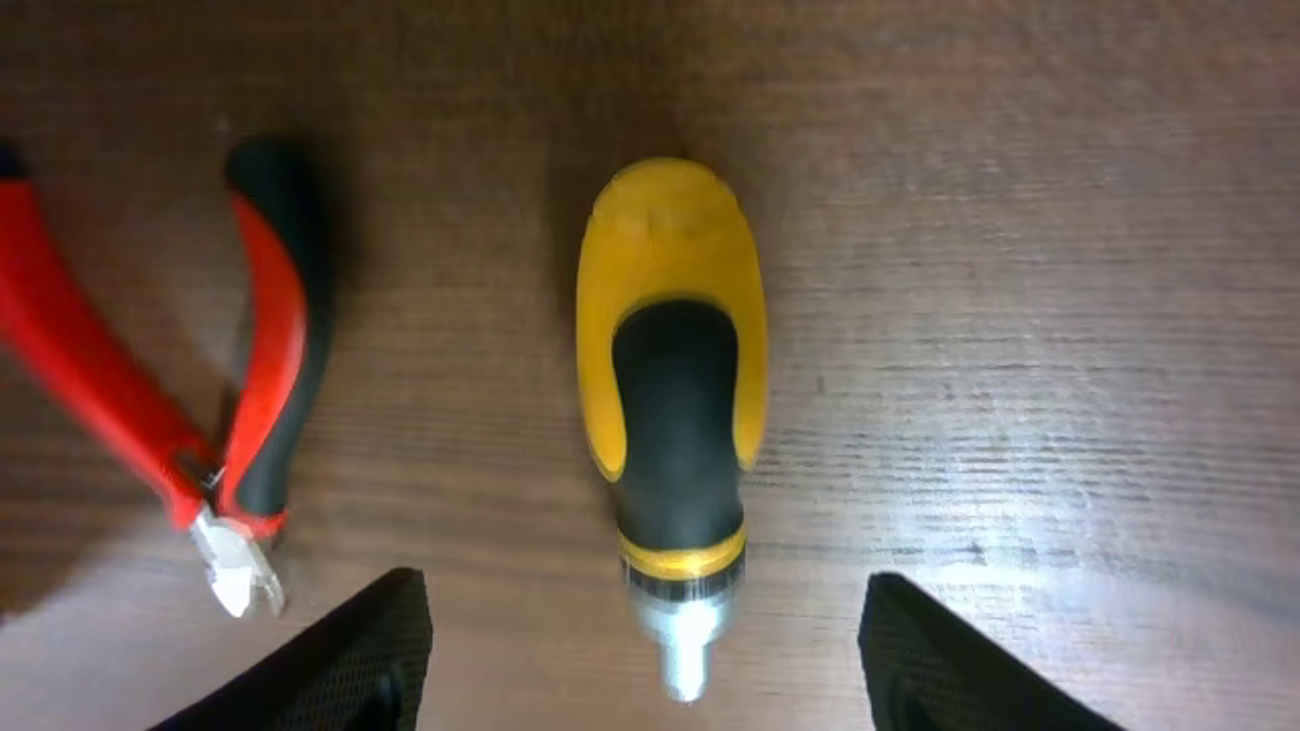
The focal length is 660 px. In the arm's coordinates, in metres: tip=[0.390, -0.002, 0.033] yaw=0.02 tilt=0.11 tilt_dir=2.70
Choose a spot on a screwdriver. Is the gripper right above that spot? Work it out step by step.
Screwdriver: at (671, 283)
Where the gripper would land: (653, 532)
Gap right in the picture ~ 0.003 m
Gap up in the picture ~ 0.044 m
Picture right, in the arm's axes = (cos(yaw), sin(yaw)) = (cos(0.02), sin(0.02)) = (1.000, 0.020)
Picture up, in the arm's axes = (-sin(yaw), cos(yaw)) = (-0.020, 1.000)
Move = gap right * picture right + gap up * picture up = 0.003 * (1.000, 0.020) + 0.044 * (-0.020, 1.000) = (0.002, 0.044) m
Goal = tip + move = (0.390, -0.002) + (0.002, 0.044) = (0.392, 0.042) m
Length of the move = sqrt(0.002**2 + 0.044**2) = 0.044 m
Lined up (within 0.02 m)? 0.044 >= 0.02, so no
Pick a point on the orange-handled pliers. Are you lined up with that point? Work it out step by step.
Orange-handled pliers: at (224, 500)
Where the gripper would land: (653, 532)
Gap right in the picture ~ -0.092 m
Gap up in the picture ~ -0.010 m (measured parallel to the ground, though from here the point appears above the landing spot)
Picture right, in the arm's axes = (cos(yaw), sin(yaw)) = (cos(0.02), sin(0.02)) = (1.000, 0.020)
Picture up, in the arm's axes = (-sin(yaw), cos(yaw)) = (-0.020, 1.000)
Move = gap right * picture right + gap up * picture up = -0.092 * (1.000, 0.020) + (-0.010) * (-0.020, 1.000) = (-0.092, -0.012) m
Goal = tip + move = (0.390, -0.002) + (-0.092, -0.012) = (0.298, -0.014) m
Length of the move = sqrt((-0.092)**2 + (-0.012)**2) = 0.093 m
Lined up (within 0.02 m)? 0.093 >= 0.02, so no
